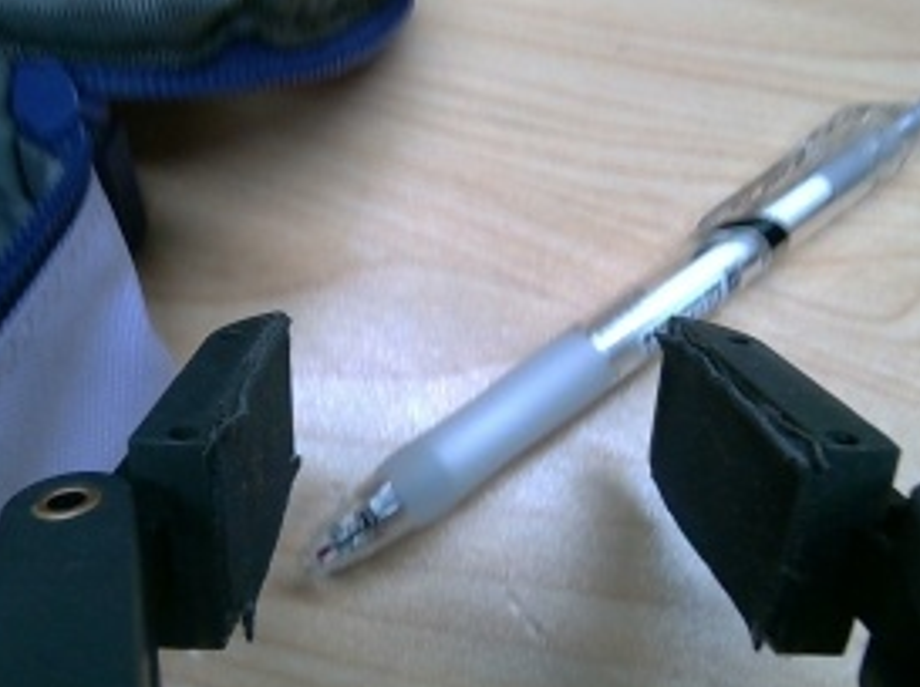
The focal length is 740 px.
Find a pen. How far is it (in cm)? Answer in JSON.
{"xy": [854, 153], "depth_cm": 13.7}
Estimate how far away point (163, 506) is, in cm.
6.8
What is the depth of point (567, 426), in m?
0.119
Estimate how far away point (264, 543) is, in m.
0.082
